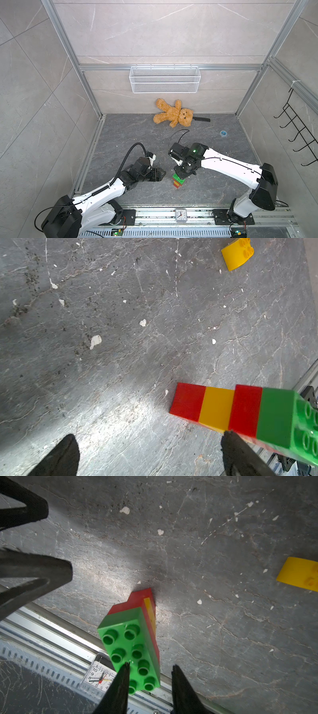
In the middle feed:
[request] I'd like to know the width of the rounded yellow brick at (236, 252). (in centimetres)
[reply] 3.3 cm
